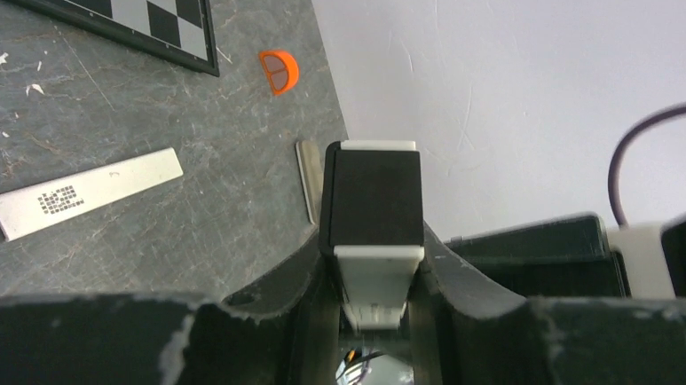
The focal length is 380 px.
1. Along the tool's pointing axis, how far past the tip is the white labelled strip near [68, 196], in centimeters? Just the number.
7.8
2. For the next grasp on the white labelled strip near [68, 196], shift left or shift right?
left
